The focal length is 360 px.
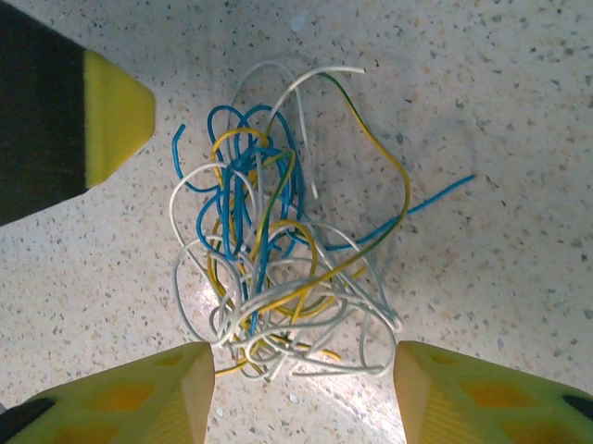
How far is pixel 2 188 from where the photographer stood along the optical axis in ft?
0.26

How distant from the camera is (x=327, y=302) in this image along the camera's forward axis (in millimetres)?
158

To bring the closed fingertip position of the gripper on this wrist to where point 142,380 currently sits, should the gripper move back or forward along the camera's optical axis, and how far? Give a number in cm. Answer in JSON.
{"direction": "back", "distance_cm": 2.1}

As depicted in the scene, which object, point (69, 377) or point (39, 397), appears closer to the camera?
point (39, 397)

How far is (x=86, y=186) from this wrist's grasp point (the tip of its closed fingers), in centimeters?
7.3

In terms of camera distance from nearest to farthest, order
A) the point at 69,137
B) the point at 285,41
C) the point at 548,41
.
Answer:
the point at 69,137 < the point at 548,41 < the point at 285,41

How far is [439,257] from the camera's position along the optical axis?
14.8cm

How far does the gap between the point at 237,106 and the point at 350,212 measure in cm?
7.5

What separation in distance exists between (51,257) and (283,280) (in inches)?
5.79

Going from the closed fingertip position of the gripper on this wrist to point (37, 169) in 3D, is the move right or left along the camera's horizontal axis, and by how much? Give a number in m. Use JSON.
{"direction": "left", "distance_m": 0.062}

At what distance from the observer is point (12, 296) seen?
22.4 centimetres

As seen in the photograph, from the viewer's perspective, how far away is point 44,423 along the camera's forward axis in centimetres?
5.8

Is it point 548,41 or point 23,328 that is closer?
point 548,41

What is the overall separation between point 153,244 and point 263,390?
9.3cm

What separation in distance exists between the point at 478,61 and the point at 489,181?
0.158 feet

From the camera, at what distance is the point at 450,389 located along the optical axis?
0.07m

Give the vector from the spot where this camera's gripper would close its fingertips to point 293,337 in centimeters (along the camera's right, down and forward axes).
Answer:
(-0.3, 1.5, 6.9)

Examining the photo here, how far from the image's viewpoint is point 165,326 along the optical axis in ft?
0.62

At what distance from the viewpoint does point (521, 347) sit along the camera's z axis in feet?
0.46

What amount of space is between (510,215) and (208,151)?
5.41 inches

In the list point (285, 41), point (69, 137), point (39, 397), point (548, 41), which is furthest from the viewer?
point (285, 41)

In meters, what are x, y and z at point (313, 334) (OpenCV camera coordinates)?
(0.007, 0.049, 0.164)

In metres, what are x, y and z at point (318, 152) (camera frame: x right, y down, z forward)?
(0.009, -0.033, 0.163)

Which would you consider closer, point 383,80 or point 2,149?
point 2,149

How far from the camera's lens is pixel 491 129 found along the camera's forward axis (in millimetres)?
141

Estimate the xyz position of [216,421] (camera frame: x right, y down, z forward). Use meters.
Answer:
(-0.041, 0.098, 0.180)
